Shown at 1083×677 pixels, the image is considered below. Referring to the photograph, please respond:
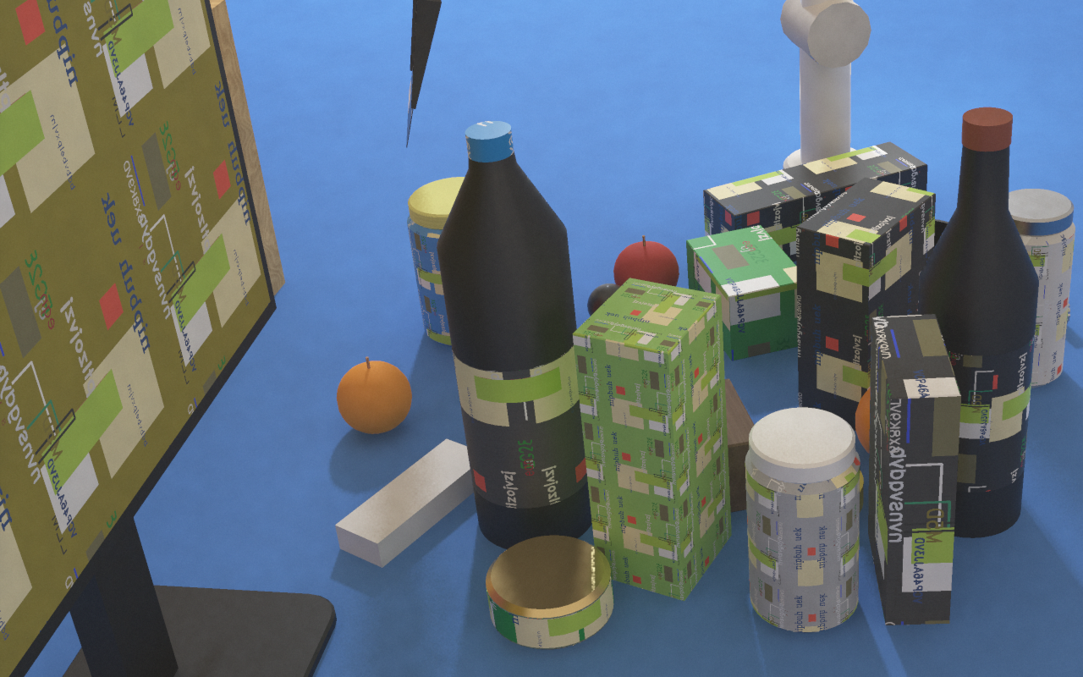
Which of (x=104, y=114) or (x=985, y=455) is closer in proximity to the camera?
(x=104, y=114)

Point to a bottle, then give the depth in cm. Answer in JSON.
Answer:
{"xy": [986, 327], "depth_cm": 95.9}

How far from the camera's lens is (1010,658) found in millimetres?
942

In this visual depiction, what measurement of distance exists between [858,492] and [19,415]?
1.651 ft

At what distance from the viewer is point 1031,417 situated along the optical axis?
1.16 metres

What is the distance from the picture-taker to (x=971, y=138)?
92.3 cm

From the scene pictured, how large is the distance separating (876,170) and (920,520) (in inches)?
22.24

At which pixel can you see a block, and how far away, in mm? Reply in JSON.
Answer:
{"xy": [408, 505], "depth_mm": 1107}

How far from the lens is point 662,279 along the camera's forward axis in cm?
134.4

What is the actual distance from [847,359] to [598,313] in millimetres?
265

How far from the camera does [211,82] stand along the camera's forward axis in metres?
1.01

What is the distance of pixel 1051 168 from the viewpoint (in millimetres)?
1533

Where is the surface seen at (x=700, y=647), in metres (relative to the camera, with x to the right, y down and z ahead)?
(0.104, 0.203, 0.979)

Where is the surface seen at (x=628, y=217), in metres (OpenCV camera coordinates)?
(0.089, -0.124, 1.533)

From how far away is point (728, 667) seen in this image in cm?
96.1

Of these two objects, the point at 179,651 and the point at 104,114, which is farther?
the point at 179,651

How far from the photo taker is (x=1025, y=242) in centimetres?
112.9

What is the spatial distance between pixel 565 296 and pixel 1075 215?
2.204 ft

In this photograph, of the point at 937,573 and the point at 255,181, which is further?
the point at 255,181
